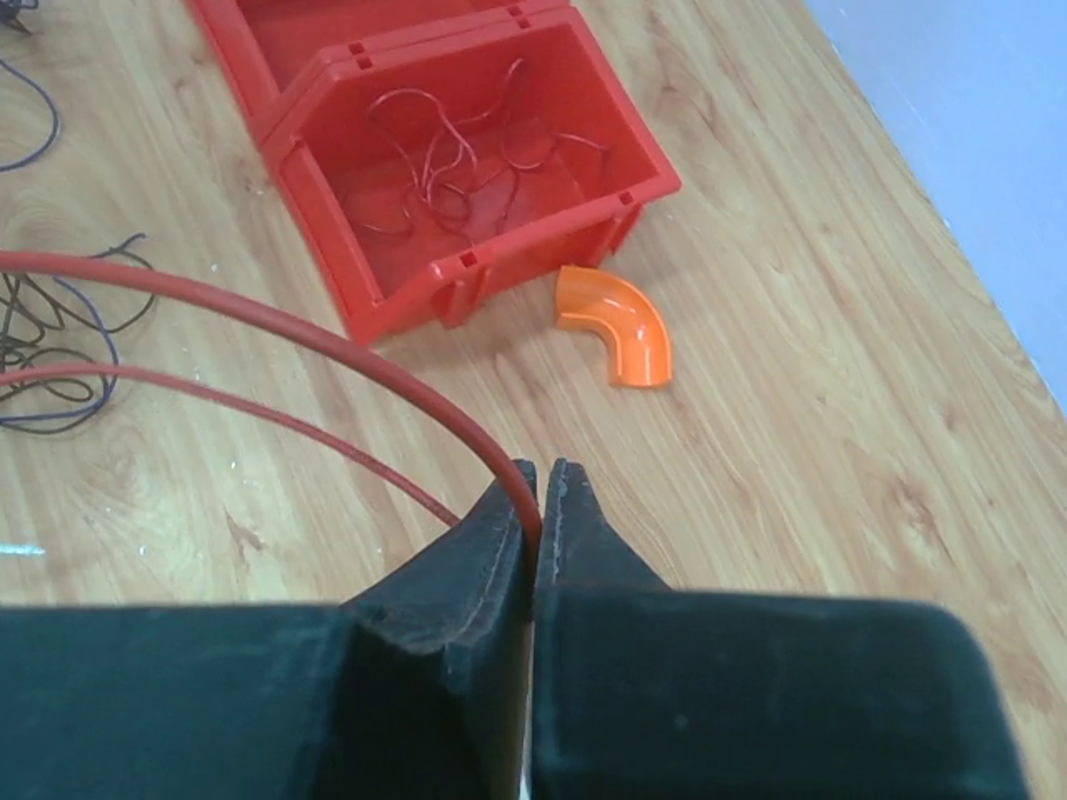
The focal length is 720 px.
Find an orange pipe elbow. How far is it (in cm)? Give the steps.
Location: (602, 307)
Edge pixels: (563, 268), (667, 382)
Apparent span = √((667 − 563)² + (382 − 268)²) = 154 px
Physical span ≈ 8.8 cm
Depth = focal length × physical span / apparent span = 720 × 8.8 / 154 = 41.1 cm
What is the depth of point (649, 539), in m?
0.39
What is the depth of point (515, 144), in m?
0.44
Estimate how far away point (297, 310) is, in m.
0.38
